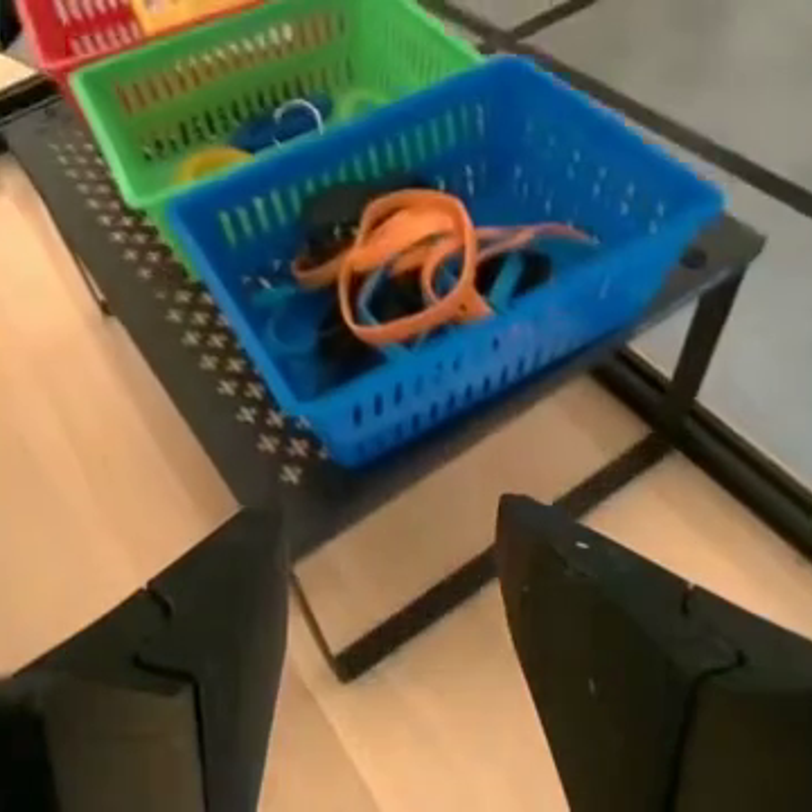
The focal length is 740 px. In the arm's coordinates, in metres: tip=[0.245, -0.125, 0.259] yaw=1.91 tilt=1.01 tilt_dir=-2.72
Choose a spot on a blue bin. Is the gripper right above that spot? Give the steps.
Blue bin: pixel (562, 168)
Spot straight below the gripper: (439, 811)
Offset right in the picture ≈ 0.067 m
Offset up in the picture ≈ 0.189 m
Picture right, in the arm's axes = (cos(yaw), sin(yaw)) = (cos(1.91), sin(1.91)) = (-0.333, 0.943)
Picture up, in the arm's axes = (-sin(yaw), cos(yaw)) = (-0.943, -0.333)
Move = offset right × picture right + offset up × picture up = 0.067 × (-0.333, 0.943) + 0.189 × (-0.943, -0.333) = (-0.201, 0.000) m
New position = tip + move = (0.245, -0.125) + (-0.201, 0.000) = (0.044, -0.125) m
Distance to move = √((-0.201)² + 0.000²) = 0.201 m
Lined up (within 0.02 m)? 0.201 ≥ 0.02, so no
